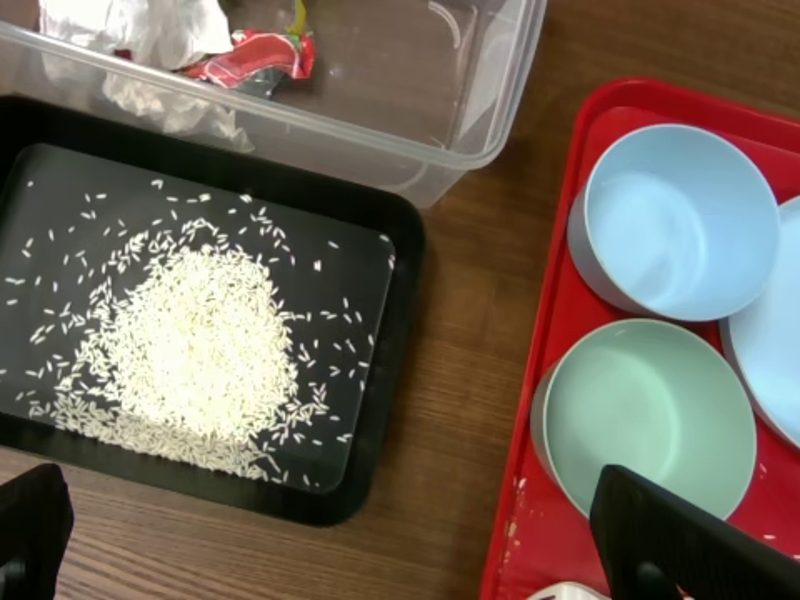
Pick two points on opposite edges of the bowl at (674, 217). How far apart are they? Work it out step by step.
True size ≈ 12.4 cm
Edges: (574, 206), (776, 238)
Size in the image = √((776 − 574)² + (238 − 206)²) = 205 px
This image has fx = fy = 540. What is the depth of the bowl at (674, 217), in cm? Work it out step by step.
Distance from the camera = focal length × true size ÷ size in the image = 540 × 12.4 ÷ 205 = 32.7 cm
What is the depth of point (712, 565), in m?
0.066
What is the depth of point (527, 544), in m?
0.321
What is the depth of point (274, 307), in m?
0.335
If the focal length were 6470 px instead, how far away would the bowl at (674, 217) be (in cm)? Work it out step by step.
Distance from the camera = focal length × true size ÷ size in the image = 6470 × 12.4 ÷ 205 = 391.4 cm
